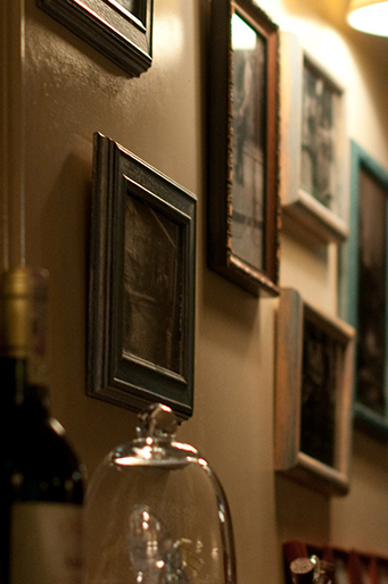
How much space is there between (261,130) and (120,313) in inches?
31.4

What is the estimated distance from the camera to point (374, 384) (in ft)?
12.0

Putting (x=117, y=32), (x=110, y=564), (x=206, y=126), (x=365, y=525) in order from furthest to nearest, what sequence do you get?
(x=365, y=525) → (x=206, y=126) → (x=117, y=32) → (x=110, y=564)

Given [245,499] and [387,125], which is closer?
[245,499]

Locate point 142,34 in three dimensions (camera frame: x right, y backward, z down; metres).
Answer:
(-0.07, -2.28, -0.34)

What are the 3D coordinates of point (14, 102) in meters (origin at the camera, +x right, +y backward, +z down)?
(-0.19, -1.84, -0.20)

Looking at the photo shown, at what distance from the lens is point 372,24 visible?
3.28m

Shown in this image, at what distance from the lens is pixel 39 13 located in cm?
200

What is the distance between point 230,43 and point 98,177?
0.61 metres

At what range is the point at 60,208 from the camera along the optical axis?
6.67ft

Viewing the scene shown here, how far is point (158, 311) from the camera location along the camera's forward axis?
2.29 meters

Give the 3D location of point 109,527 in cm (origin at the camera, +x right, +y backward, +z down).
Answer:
(-9, -184, 25)

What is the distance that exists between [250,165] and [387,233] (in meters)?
1.19

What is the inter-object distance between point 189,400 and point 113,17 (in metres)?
0.56

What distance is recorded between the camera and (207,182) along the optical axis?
8.56 ft

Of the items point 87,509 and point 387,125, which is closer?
point 87,509

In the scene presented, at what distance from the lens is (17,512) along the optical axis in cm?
143

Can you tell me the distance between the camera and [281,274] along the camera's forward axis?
9.99 ft

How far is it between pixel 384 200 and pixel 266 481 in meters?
1.19

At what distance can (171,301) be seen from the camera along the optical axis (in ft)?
7.66

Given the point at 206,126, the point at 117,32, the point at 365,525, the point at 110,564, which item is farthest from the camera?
the point at 365,525

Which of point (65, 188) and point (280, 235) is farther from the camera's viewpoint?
point (280, 235)

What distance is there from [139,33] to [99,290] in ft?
1.28
